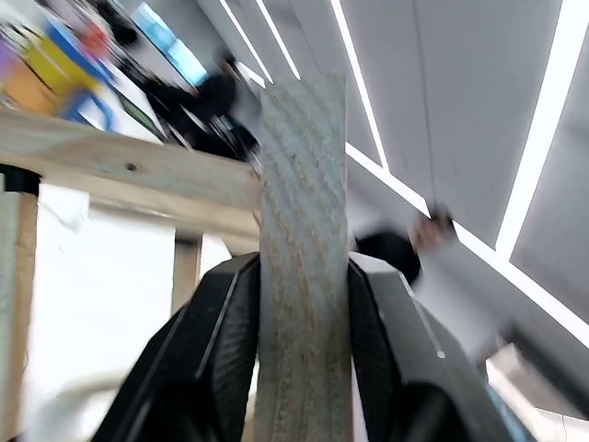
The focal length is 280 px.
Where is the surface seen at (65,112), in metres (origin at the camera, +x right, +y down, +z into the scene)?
(-0.286, -0.155, 0.338)

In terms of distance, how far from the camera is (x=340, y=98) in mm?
91

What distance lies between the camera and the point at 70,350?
11.42 inches

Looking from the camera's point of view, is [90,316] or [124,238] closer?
[90,316]

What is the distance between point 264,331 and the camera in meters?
0.080

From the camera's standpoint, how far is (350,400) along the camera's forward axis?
0.077 m

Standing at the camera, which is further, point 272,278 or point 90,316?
point 90,316

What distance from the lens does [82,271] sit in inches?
14.90

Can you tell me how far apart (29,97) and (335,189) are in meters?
0.425

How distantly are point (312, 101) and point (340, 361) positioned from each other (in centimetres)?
8.1

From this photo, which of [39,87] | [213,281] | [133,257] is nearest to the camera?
[213,281]

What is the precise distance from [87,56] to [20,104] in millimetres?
96

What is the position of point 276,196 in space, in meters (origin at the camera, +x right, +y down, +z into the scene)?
(-0.007, -0.014, 0.086)

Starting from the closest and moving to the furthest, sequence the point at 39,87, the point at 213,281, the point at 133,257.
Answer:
1. the point at 213,281
2. the point at 39,87
3. the point at 133,257

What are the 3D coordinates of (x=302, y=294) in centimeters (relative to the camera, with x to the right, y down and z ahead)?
(0.1, 1.6, 8.0)

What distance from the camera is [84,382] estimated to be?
27.9cm

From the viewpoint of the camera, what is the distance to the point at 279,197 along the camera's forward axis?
0.086m

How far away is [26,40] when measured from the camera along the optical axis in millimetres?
303

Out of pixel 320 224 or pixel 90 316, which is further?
pixel 90 316

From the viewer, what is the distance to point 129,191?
13.8 cm

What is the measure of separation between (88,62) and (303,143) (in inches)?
15.22
